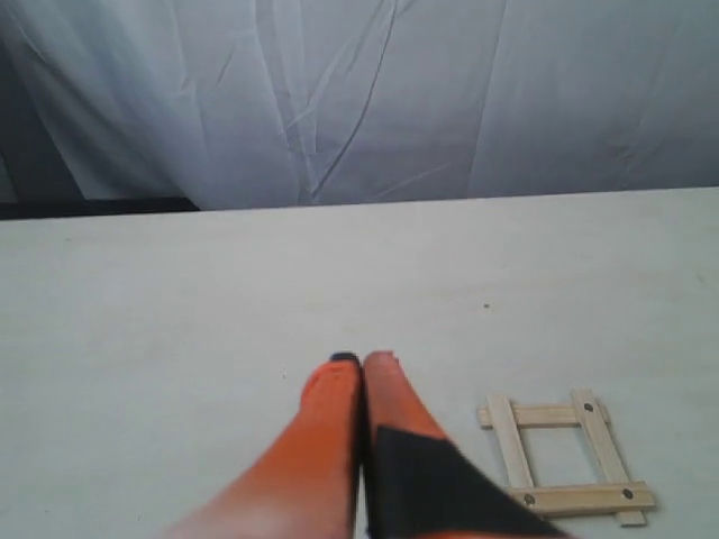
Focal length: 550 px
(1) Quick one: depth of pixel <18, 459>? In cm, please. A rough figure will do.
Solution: About 42 centimetres.
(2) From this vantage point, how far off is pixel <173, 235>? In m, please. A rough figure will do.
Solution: About 0.64 metres.
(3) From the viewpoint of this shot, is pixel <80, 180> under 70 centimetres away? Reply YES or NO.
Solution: NO.
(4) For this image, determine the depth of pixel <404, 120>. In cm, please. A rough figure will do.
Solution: About 80 centimetres.
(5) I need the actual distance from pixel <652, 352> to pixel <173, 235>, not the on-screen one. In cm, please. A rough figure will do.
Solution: About 52 centimetres.
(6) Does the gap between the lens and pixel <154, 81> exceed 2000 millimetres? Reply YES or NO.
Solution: NO.
